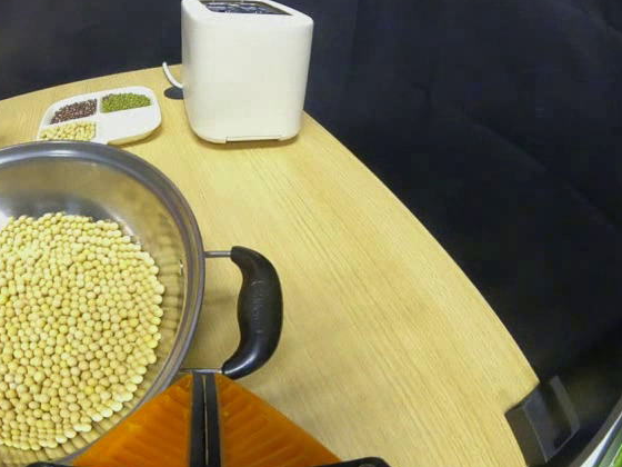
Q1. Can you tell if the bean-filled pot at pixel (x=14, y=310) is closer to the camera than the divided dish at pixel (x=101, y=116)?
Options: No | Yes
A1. Yes

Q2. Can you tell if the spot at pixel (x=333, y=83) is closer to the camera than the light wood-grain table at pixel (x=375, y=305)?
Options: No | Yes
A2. No

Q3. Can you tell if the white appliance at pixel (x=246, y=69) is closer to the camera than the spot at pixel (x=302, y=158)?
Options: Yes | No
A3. Yes

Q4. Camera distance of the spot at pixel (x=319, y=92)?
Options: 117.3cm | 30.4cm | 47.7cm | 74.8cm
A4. 74.8cm

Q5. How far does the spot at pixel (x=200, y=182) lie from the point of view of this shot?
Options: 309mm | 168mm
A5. 309mm

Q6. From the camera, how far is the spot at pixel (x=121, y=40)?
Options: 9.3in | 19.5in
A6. 19.5in

